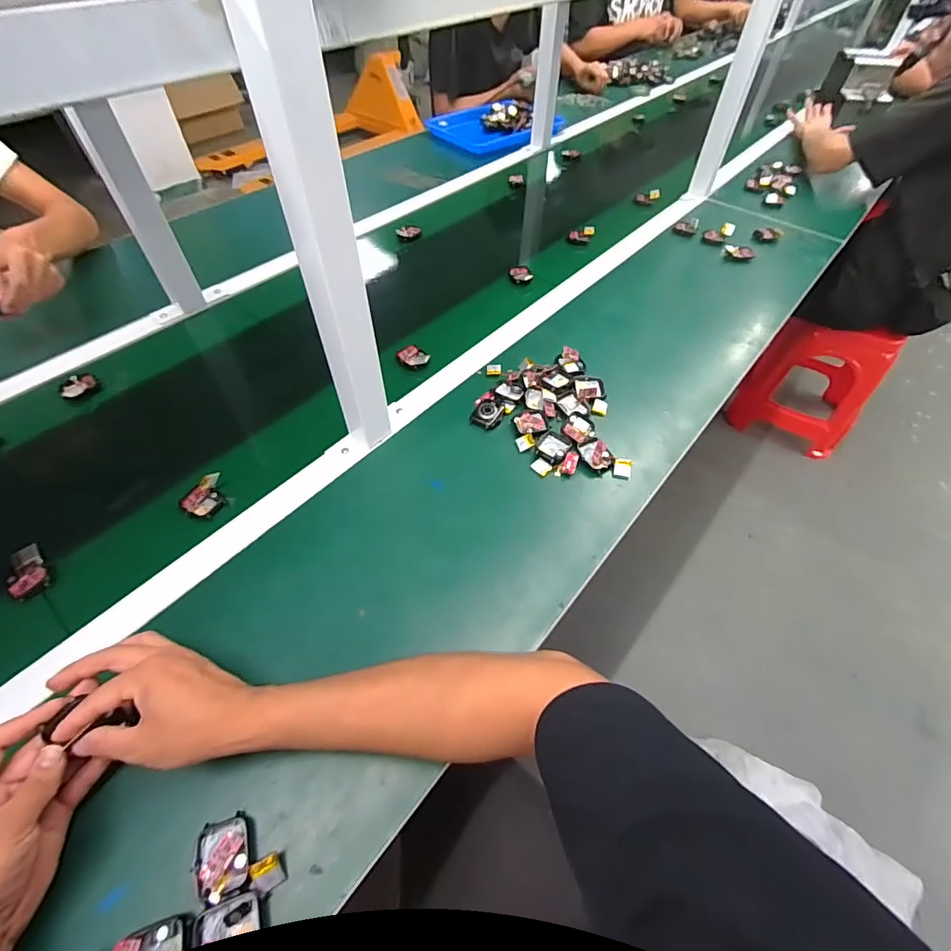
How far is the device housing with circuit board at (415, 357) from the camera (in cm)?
70.1
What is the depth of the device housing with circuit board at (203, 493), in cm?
53.2
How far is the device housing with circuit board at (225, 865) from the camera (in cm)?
34.2
